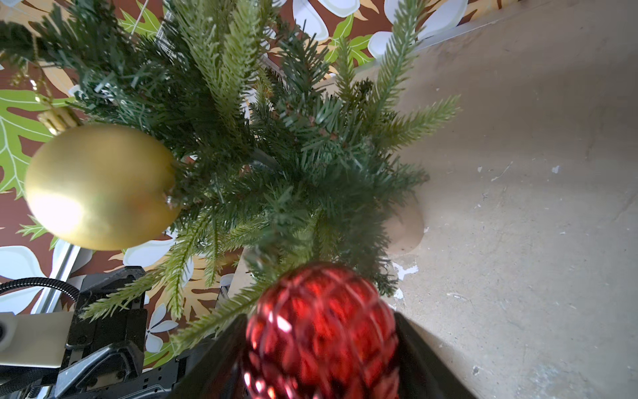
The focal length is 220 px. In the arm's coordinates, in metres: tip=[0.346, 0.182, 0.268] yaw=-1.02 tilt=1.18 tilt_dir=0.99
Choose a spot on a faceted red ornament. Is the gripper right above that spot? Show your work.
Faceted red ornament: pixel (322, 338)
Spot straight below the gripper: (485, 336)
Gap right in the picture ≈ 0.023 m (measured parallel to the ground, though from here the point appears left of the landing spot)
Gap up in the picture ≈ -0.005 m
Picture right, in the arm's axes = (cos(yaw), sin(yaw)) = (cos(-1.02), sin(-1.02)) = (0.523, -0.852)
Picture up, in the arm's axes = (-sin(yaw), cos(yaw)) = (0.852, 0.523)
Move = gap right × picture right + gap up × picture up = 0.023 × (0.523, -0.852) + (-0.005) × (0.852, 0.523) = (0.008, -0.022) m
Goal = tip + move = (0.346, 0.182) + (0.008, -0.022) = (0.354, 0.160) m
Distance to move = √(0.008² + (-0.022)²) = 0.023 m
Lined up (within 0.02 m)? 0.023 ≥ 0.02, so no
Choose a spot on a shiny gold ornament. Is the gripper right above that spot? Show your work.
Shiny gold ornament: pixel (100, 175)
Spot straight below the gripper: (485, 336)
Gap right in the picture ≈ -0.042 m
Gap up in the picture ≈ 0.050 m
Picture right, in the arm's axes = (cos(yaw), sin(yaw)) = (cos(-1.02), sin(-1.02)) = (0.523, -0.852)
Picture up, in the arm's axes = (-sin(yaw), cos(yaw)) = (0.852, 0.523)
Move = gap right × picture right + gap up × picture up = -0.042 × (0.523, -0.852) + 0.050 × (0.852, 0.523) = (0.021, 0.062) m
Goal = tip + move = (0.346, 0.182) + (0.021, 0.062) = (0.367, 0.244) m
Distance to move = √(0.021² + 0.062²) = 0.065 m
Lined up (within 0.02 m)? 0.065 ≥ 0.02, so no
